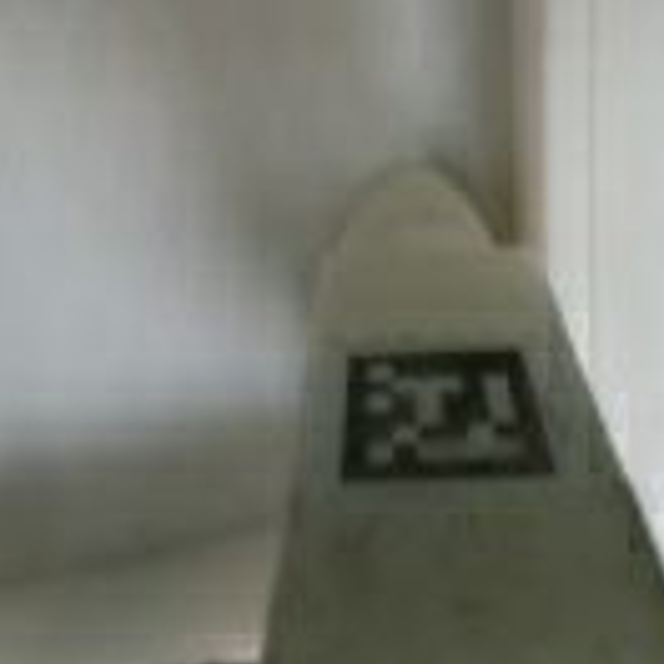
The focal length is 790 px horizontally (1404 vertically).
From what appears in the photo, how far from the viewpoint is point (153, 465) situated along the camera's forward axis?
0.15 m

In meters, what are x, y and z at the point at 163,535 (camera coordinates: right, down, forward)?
(-0.032, 0.022, 0.156)

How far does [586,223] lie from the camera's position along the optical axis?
0.388ft

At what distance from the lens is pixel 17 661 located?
0.14m

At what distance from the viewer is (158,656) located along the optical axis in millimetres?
136

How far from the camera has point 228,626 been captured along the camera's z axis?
5.43 inches

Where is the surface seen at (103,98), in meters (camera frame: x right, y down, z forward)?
(-0.040, -0.023, 0.143)

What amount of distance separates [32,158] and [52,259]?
1.1 centimetres

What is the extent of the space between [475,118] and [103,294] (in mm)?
70

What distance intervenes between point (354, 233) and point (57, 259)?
54 millimetres

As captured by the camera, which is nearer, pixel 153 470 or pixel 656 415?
pixel 656 415

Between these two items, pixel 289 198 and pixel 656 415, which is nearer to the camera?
pixel 656 415

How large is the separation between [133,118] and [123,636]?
2.00 inches

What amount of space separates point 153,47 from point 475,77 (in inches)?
2.24

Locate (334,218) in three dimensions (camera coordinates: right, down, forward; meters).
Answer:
(0.000, -0.012, 0.146)

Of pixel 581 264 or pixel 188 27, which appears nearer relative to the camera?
pixel 581 264

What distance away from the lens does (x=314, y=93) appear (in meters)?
0.14

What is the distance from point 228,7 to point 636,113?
2.73 inches

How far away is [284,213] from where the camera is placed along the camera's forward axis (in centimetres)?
14.6

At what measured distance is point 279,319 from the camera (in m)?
0.15

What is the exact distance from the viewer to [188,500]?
0.15 meters
